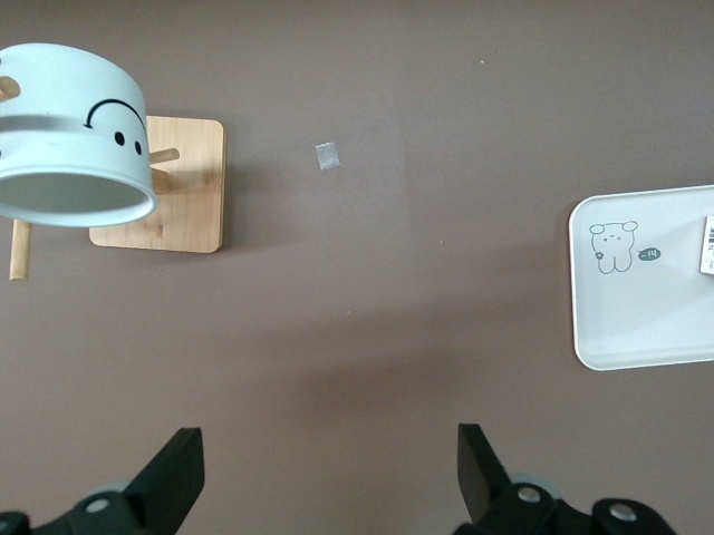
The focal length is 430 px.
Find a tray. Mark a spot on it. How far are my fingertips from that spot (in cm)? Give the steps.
Where the fingertips would meet: at (333, 435), depth ~ 16.4 cm
Tray: at (643, 295), depth ~ 54.0 cm
Ahead = object depth - fingertip depth = 54.0 - 16.4 = 37.6 cm
Right of the fingertips ~ 36.6 cm
Down from the fingertips ~ -3.2 cm
Total distance = sqrt(ahead**2 + right**2 + down**2) = sqrt(37.6**2 + 36.6**2 + (-3.2)**2) = 52.6 cm
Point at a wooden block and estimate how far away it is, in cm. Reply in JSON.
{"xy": [186, 220], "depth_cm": 52.3}
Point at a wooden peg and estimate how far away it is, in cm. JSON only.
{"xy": [20, 227], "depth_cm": 30.1}
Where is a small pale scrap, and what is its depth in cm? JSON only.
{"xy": [328, 158], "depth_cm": 52.7}
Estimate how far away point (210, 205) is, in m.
0.521
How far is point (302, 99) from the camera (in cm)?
52.1
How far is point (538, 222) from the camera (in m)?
0.533
